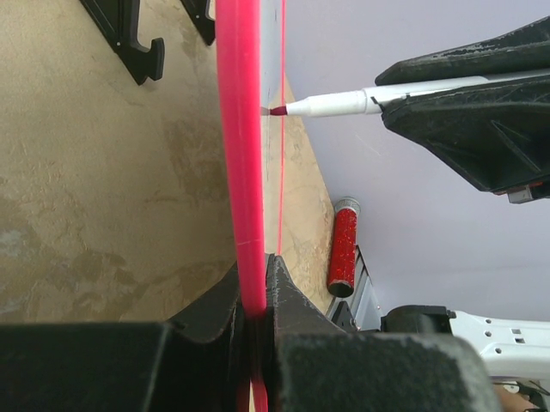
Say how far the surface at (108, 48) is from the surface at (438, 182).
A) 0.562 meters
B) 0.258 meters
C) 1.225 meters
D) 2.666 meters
A

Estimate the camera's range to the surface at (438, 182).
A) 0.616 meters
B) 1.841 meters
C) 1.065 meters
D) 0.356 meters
A

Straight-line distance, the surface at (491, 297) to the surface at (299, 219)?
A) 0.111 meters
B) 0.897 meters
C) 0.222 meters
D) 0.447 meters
D

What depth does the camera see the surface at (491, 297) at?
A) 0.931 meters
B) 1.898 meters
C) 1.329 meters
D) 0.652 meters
D

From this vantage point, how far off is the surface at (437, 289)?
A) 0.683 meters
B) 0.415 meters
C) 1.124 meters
A

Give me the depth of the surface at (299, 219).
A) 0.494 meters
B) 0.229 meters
A

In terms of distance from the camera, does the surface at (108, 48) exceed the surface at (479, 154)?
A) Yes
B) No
A

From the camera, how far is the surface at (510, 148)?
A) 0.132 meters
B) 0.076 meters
A

